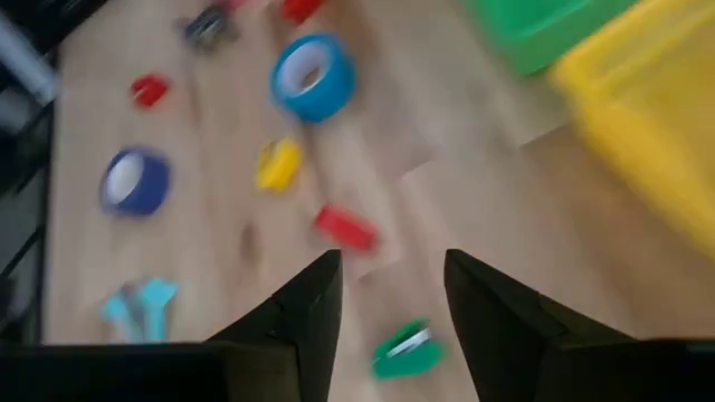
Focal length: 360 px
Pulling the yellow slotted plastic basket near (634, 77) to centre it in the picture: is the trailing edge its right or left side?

right

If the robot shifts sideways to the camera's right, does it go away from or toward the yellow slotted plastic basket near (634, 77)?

toward

